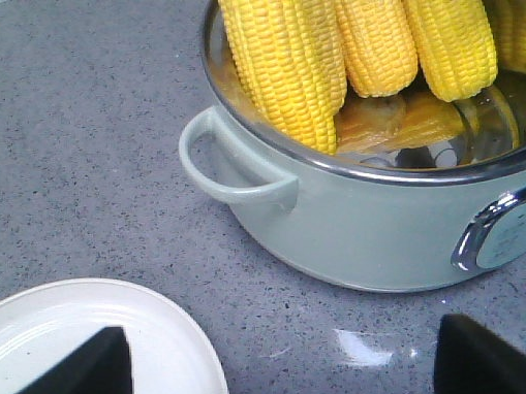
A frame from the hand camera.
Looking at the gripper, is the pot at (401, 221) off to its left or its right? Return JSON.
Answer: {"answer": "right"}
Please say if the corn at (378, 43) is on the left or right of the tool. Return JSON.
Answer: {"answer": "right"}
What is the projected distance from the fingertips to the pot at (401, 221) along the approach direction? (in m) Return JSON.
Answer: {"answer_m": 0.144}
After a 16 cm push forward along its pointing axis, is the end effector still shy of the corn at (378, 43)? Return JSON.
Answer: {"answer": true}
